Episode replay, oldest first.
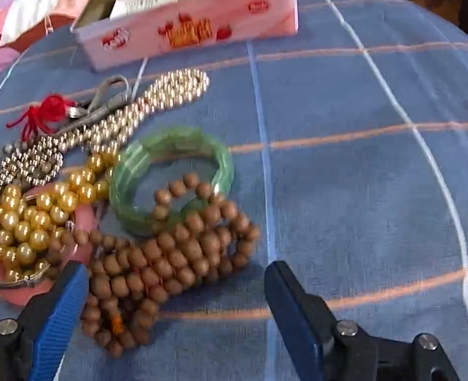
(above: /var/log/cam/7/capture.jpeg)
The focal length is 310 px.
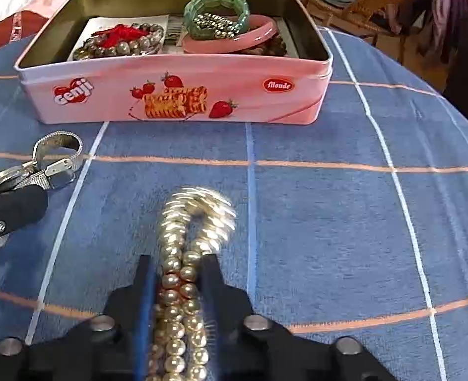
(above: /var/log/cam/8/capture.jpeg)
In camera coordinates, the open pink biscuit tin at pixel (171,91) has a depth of 6.6 inches.
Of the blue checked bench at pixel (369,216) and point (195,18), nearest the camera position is the blue checked bench at pixel (369,216).
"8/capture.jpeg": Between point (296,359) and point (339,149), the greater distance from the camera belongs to point (339,149).
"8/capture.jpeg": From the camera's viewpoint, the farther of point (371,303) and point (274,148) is point (274,148).
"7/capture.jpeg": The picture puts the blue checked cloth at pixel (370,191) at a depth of 5.5 inches.
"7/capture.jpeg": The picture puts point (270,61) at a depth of 8.3 inches.
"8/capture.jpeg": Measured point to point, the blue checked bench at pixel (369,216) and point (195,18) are 7.4 inches apart.
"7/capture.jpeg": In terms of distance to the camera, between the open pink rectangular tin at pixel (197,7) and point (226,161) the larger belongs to the open pink rectangular tin at pixel (197,7).
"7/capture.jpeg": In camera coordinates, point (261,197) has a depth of 5.8 inches.
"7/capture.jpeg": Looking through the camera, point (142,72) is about 8.9 inches away.
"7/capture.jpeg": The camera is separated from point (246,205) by 5.7 inches.
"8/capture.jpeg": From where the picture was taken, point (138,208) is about 5.7 inches away.
